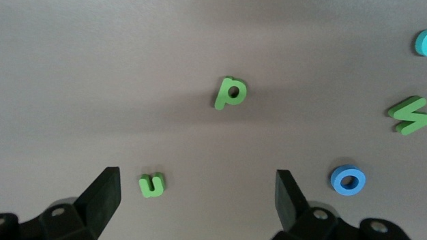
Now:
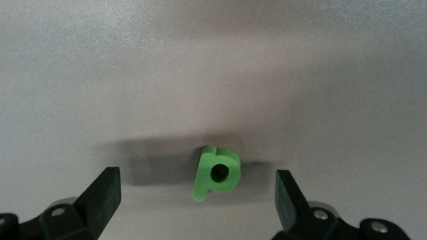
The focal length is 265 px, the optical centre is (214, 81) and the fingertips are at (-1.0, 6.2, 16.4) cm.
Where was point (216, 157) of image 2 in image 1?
[232, 81]
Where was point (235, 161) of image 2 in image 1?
[244, 85]
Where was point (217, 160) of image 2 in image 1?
[233, 83]
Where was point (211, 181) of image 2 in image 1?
[227, 97]
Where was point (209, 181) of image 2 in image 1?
[226, 97]
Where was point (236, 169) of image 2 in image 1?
[244, 89]
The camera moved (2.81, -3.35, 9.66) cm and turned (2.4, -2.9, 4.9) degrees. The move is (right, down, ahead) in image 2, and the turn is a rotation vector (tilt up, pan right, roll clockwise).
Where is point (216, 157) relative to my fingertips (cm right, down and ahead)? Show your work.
Same point in image 1: (232, 81)
Lens distortion: small
With the camera's turn undone = (232, 81) rotated by (-2.4, 2.9, -4.9) degrees = (246, 90)
Disparity in y = 90 - 157 = -67 px
Pixels from centre = 90 - 81 = 9 px
Depth = (focal length · move down - pixels from centre · move ahead) / disparity = (265 · (-3.35) - 9 · 9.66) / (-67) = (-887.75 - 86.94) / (-67) = -974.69 / (-67) = 14.5 cm
Right of the camera = (x - centre x) · depth / focal length = (216 - 214) · 14.5 / 265 = 0.1 cm
Down from the camera = (y - centre y) · depth / focal length = (157 - 81) · 14.5 / 265 = 4.2 cm
Offset = (right, down, depth) - fingertips = (0.1, 4.2, 14.5) - (-1.0, 6.2, 16.4) = (1.1, -2.0, -1.9) cm
Would the fingertips close on that exact spot? no
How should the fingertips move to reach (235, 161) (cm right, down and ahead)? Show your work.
Same point in image 1: (244, 85)
Lens distortion: small
With the camera's turn undone = (244, 85) rotated by (-2.4, 2.9, -4.9) degrees = (258, 93)
Disparity in y = 93 - 161 = -68 px
Pixels from centre = 93 - 81 = 12 px
Depth = (focal length · move down - pixels from centre · move ahead) / disparity = (265 · (-3.35) - 12 · 9.66) / (-68) = (-887.75 - 115.92) / (-68) = -1003.67 / (-68) = 14.8 cm
Right of the camera = (x - centre x) · depth / focal length = (235 - 214) · 14.8 / 265 = 1.2 cm
Down from the camera = (y - centre y) · depth / focal length = (161 - 81) · 14.8 / 265 = 4.5 cm
Offset = (right, down, depth) - fingertips = (1.2, 4.5, 14.8) - (-1.0, 6.2, 16.4) = (2.2, -1.7, -1.6) cm
Would the fingertips close on that exact spot? no
